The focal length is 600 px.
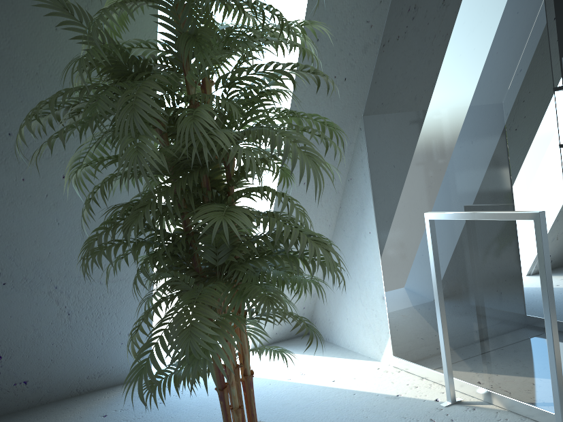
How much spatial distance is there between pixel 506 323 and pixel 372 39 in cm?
146

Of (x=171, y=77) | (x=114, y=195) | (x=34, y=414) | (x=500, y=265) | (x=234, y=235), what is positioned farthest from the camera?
(x=34, y=414)

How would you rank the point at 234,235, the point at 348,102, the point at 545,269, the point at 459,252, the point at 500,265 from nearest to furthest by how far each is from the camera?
the point at 234,235
the point at 545,269
the point at 500,265
the point at 459,252
the point at 348,102

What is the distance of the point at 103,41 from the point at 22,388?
228 centimetres

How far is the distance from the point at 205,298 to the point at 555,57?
2555 millimetres

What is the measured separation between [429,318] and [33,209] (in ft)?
6.26

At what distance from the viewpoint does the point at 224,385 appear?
6.44 feet

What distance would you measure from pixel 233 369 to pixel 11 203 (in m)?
1.34

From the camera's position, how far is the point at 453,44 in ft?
8.21

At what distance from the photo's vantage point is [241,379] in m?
2.03

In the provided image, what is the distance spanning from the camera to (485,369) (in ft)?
8.55

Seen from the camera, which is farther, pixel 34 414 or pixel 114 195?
pixel 34 414

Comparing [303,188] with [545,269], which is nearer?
[545,269]

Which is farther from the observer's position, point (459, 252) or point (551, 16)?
point (551, 16)

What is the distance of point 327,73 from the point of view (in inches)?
116

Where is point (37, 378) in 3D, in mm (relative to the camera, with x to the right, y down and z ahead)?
(-1336, 917, 3327)

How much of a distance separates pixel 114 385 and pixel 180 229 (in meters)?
1.96

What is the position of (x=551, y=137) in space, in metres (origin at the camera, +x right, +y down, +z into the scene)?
(0.96, -0.26, 2.12)

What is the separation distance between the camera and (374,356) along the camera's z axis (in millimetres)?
3437

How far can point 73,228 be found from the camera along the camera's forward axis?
2.85m

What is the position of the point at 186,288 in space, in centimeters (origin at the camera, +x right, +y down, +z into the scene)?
(-29, 24, 187)

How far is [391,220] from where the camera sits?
10.1 feet

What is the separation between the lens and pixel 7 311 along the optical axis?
2971 mm
